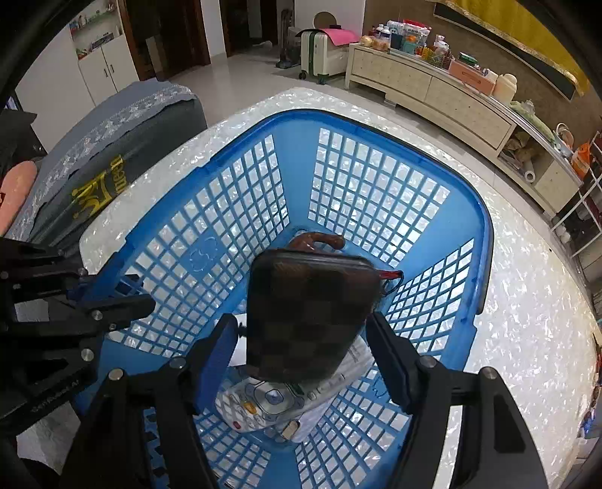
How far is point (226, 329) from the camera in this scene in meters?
0.103

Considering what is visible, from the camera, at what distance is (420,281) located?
183 mm

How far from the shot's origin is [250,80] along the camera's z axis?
5.020ft

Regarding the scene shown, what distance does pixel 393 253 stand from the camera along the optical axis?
0.742 ft

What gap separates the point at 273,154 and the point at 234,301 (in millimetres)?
148

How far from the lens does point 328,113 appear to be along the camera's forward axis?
0.531ft

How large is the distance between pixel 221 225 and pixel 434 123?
5.536 ft

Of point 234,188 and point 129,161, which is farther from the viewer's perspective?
point 129,161

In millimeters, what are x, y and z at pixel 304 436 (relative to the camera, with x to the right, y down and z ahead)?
(1, 160, 159)

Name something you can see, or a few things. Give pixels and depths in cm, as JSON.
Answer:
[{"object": "brown checkered case", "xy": [307, 312], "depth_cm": 10.9}, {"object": "remote control", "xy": [263, 403], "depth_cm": 16.1}]

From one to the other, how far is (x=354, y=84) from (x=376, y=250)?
1756 millimetres

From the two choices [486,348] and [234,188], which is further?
[486,348]

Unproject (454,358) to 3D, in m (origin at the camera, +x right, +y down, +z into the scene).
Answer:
(0.073, 0.049, 0.086)

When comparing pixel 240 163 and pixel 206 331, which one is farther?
pixel 206 331

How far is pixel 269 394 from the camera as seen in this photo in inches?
6.41

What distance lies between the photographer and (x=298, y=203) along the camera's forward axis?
24.4cm

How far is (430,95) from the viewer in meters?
1.030

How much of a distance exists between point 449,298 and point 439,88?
1.533 m
